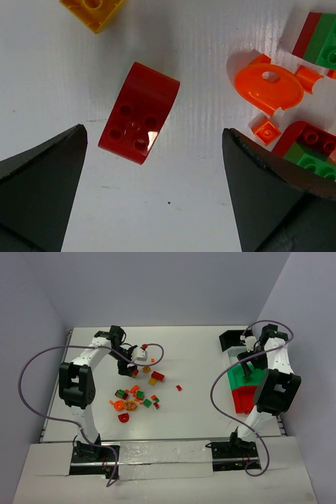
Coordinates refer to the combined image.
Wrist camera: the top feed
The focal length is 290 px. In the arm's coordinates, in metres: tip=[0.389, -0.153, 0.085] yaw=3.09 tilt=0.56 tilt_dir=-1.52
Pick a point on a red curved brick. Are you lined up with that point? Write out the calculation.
Red curved brick: pixel (139, 111)
Going straight down, the gripper lands at: (157, 118)
Offset right in the picture ≈ -0.011 m
Offset up in the picture ≈ 0.004 m
Picture right, in the arm's axes = (cos(yaw), sin(yaw)) = (cos(3.09), sin(3.09)) = (-0.999, 0.052)
Picture up, in the arm's axes = (-sin(yaw), cos(yaw)) = (-0.052, -0.999)
Move = offset right × picture right + offset up × picture up = -0.011 × (-0.999, 0.052) + 0.004 × (-0.052, -0.999) = (0.011, -0.005) m
New position = tip + move = (0.389, -0.153) + (0.011, -0.005) = (0.400, -0.158) m
Length of the move = √(0.011² + (-0.005)²) = 0.012 m
Lined up (within 0.02 m)? 0.012 < 0.02, so yes
